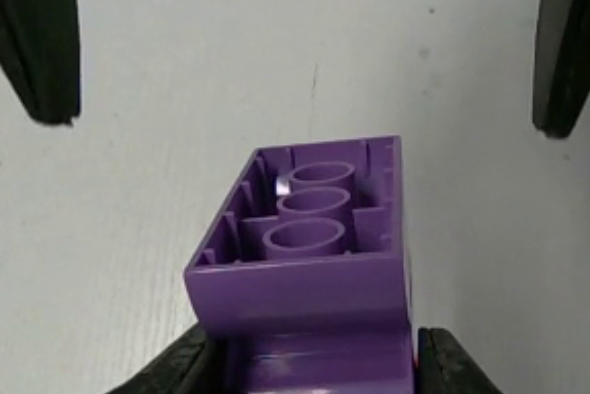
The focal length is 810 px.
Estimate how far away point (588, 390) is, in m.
0.325
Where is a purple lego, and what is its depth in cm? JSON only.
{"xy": [296, 278], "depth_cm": 11.8}
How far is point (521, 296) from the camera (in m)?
0.338
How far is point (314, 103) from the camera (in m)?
0.369
